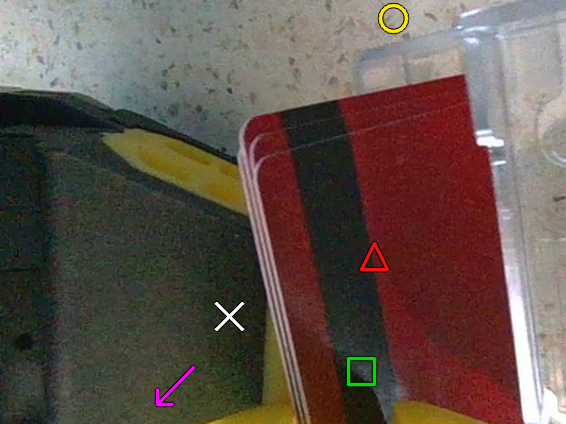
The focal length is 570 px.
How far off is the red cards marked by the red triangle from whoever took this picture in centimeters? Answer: 8.6 centimeters.
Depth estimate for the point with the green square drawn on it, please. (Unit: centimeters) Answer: 8.7 centimeters.
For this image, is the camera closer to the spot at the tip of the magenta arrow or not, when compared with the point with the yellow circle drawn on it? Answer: Yes.
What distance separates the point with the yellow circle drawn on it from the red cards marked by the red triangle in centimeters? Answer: 5.6 centimeters.
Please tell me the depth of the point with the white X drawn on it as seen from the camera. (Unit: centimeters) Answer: 8.7 centimeters.
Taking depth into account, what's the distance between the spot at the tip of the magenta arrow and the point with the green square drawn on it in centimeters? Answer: 3.3 centimeters.
